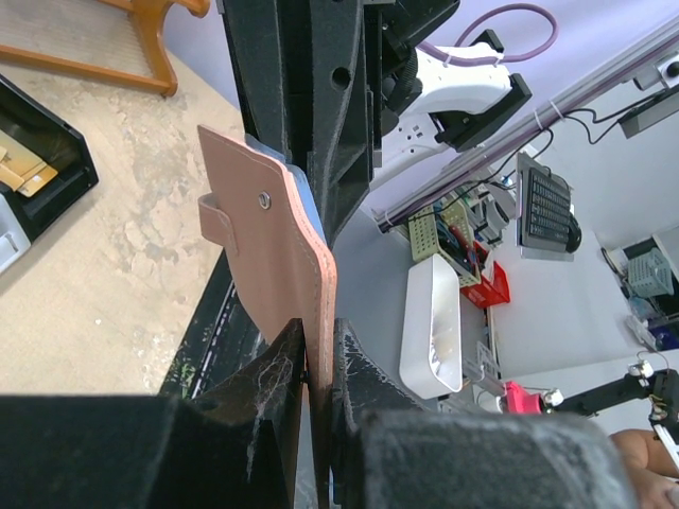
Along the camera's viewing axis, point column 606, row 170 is 253 centimeters out.
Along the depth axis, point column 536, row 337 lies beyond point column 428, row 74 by 260 centimeters.
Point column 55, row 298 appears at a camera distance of 45 centimeters.
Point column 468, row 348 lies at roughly 286 centimeters from the camera.
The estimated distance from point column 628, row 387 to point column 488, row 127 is 69 centimeters.
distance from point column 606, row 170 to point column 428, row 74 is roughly 268 centimeters
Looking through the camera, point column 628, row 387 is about 86 centimeters away.
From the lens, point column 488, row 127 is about 51 centimeters away.
